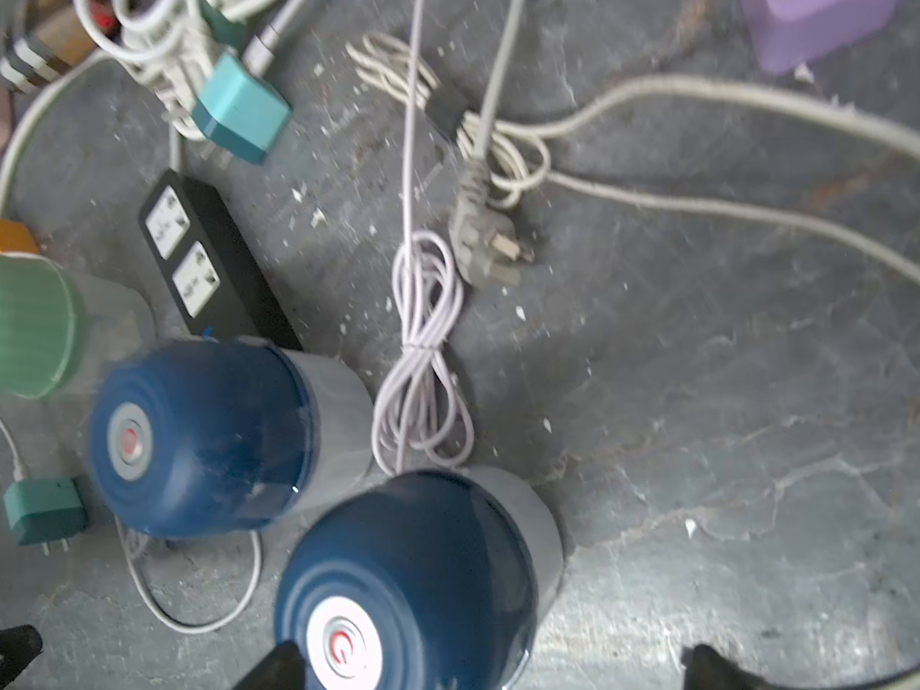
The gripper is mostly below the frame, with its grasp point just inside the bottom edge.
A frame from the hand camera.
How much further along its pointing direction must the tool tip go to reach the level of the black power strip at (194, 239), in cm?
25.9 centimetres
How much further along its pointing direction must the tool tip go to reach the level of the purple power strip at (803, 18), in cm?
15.1 centimetres
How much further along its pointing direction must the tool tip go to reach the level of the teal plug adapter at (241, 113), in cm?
27.0 centimetres
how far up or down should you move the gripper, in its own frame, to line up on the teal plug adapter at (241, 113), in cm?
Up: 10.7 centimetres
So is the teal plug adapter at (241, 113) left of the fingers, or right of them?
Left
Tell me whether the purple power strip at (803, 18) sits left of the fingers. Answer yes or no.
No
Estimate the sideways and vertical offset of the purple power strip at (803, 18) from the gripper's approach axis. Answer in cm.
Right: 11.1 centimetres and up: 12.8 centimetres
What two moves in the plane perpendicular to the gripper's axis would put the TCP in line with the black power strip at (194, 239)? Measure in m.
Left: 0.208 metres and up: 0.037 metres
